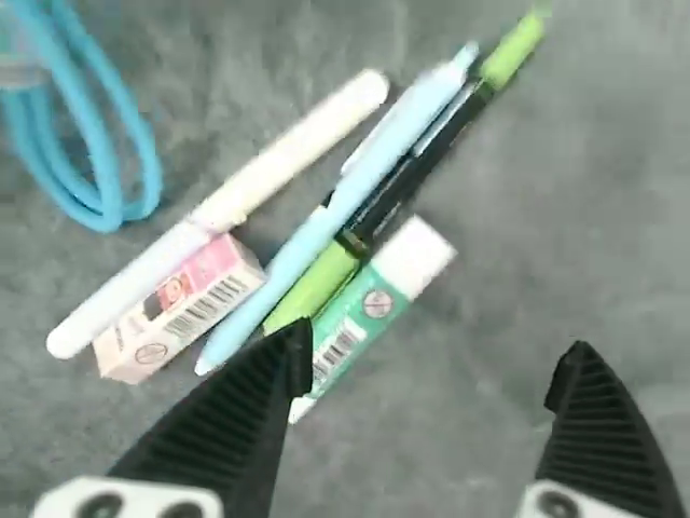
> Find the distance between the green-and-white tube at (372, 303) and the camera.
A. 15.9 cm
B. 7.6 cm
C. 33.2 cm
A.
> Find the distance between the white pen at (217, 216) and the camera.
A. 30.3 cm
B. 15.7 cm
B.
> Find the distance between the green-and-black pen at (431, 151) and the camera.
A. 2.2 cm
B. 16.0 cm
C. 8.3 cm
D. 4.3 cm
B.
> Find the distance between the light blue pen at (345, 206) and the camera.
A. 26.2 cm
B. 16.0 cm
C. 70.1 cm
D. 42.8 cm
B.
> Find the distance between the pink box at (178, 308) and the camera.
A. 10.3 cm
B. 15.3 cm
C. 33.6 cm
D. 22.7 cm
B.
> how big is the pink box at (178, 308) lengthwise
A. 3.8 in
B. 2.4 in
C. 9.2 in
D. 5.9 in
B.
